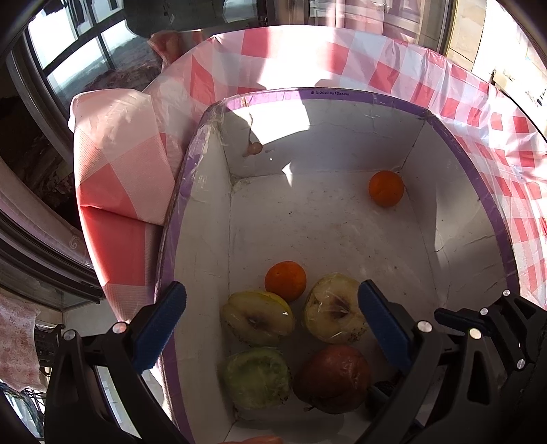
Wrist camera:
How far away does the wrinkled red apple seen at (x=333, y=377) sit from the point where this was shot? It's about 12.1 centimeters away.
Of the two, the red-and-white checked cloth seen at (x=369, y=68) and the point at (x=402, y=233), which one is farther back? The red-and-white checked cloth seen at (x=369, y=68) is further.
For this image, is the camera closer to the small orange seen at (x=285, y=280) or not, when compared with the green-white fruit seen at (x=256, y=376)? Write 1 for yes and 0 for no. 0
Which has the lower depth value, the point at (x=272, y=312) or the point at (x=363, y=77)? The point at (x=272, y=312) is closer.
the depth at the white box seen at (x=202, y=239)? 16.2 centimeters or so.
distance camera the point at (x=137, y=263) 9.5 centimeters, roughly.
